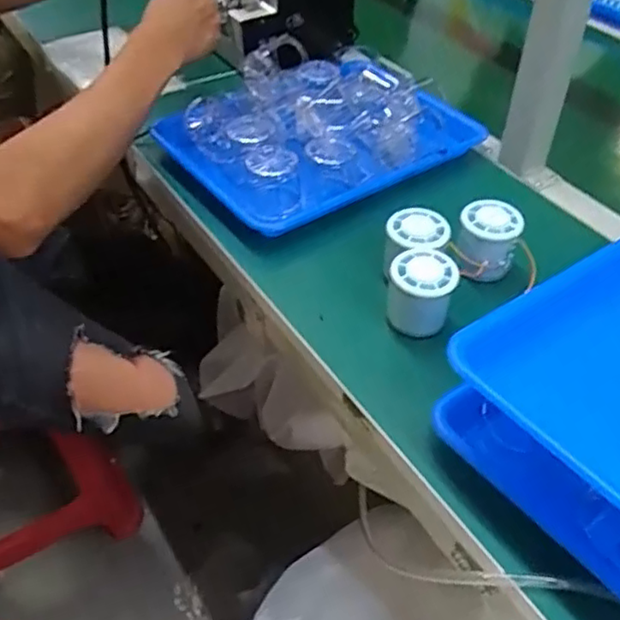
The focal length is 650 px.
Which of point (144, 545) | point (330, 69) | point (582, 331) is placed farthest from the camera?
point (144, 545)

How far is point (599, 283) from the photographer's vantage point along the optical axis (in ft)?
1.594

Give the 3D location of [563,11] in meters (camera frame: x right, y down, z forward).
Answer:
(0.249, -0.292, 0.634)

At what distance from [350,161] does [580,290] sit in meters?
0.315

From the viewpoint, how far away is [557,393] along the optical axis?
0.444m

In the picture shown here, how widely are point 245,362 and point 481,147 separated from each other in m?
0.392

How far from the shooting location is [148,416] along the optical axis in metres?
0.831

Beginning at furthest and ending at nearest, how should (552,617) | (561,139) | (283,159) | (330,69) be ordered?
1. (561,139)
2. (330,69)
3. (283,159)
4. (552,617)

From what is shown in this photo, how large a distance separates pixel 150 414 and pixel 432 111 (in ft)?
1.658

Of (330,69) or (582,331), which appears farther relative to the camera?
(330,69)

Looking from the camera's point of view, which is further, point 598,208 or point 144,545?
point 144,545

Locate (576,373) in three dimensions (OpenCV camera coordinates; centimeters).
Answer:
(19.0, 4.5, 45.3)

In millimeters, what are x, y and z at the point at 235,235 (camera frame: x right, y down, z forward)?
(-78, -78, 689)

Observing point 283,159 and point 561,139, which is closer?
point 283,159

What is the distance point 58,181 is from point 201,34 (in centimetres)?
25.3

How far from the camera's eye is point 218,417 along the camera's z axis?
87.5 cm

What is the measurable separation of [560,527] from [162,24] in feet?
2.023

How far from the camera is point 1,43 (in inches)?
51.66

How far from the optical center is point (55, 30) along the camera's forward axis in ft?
3.424

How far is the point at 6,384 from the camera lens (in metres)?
0.811

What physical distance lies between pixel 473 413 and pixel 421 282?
0.377ft

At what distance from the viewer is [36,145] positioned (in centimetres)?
59.1

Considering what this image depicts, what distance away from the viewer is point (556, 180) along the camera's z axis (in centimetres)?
74.6
